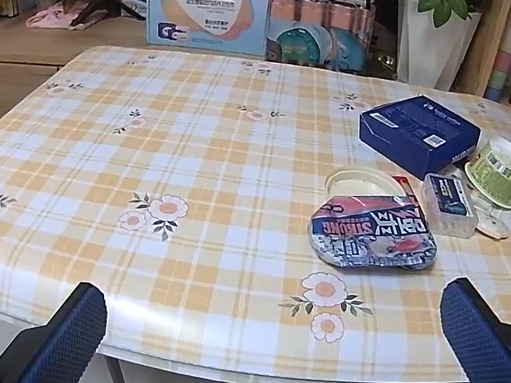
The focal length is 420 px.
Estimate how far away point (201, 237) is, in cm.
37.9
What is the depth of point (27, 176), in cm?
41.6
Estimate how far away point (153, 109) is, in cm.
57.1
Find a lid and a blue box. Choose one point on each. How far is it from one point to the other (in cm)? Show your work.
Lid: pixel (346, 182), depth ≈ 47.6 cm
Blue box: pixel (417, 134), depth ≈ 51.8 cm
Offset in the image plane ≈ 12.0 cm
Depth offset = 51.8 - 47.6 = 4.2 cm
Distance = √(offset in the image plane² + depth offset²) = √(12.0² + 4.2²) = 12.7 cm
